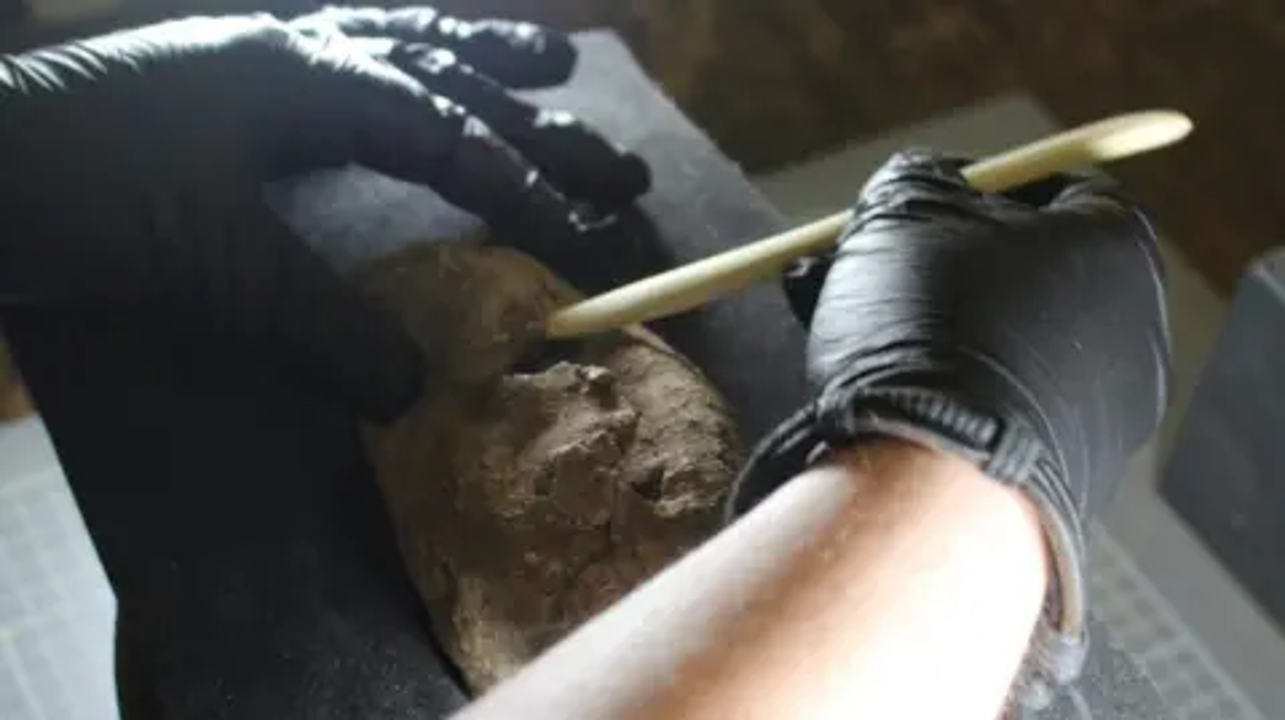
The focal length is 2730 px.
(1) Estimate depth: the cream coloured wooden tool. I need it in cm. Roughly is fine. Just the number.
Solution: 77
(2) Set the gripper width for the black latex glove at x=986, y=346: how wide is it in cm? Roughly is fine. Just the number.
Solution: 10
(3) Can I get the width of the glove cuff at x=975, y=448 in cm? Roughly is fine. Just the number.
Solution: 8
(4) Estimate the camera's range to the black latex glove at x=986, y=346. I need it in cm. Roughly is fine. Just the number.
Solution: 67
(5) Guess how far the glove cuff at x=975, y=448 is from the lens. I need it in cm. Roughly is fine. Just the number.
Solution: 63
